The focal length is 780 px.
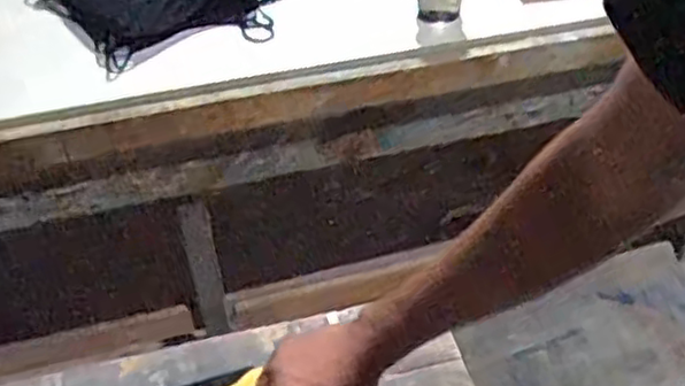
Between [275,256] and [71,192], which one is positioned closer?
[71,192]

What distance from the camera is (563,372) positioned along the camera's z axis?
5.374 ft

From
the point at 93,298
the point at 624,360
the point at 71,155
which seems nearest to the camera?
the point at 71,155

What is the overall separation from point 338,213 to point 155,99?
464 millimetres

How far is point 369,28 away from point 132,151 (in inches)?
27.75

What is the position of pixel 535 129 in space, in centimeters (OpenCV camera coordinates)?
(35.5, -11.8, 143.4)

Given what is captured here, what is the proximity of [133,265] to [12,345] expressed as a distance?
11.76 inches

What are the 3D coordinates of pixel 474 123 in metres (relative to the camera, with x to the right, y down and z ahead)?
(0.234, -0.123, 1.380)

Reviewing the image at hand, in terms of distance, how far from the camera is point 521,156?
1.478 m

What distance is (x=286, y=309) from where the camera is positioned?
5.324ft

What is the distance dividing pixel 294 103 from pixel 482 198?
1.703 feet

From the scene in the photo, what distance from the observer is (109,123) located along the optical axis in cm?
113.6

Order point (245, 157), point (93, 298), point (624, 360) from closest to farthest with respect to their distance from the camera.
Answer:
point (245, 157), point (93, 298), point (624, 360)

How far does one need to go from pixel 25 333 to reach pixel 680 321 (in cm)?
137.2

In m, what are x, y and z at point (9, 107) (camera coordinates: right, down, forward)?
(-0.639, -0.165, 1.504)

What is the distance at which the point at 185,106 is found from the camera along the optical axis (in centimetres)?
115.6

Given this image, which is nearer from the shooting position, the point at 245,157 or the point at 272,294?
the point at 245,157

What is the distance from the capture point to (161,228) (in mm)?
1374

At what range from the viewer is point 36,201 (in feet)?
4.015

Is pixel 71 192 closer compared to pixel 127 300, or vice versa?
pixel 71 192

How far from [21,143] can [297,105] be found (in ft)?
1.327

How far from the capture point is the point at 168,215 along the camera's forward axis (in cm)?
135.7

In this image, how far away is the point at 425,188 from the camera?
1.498m
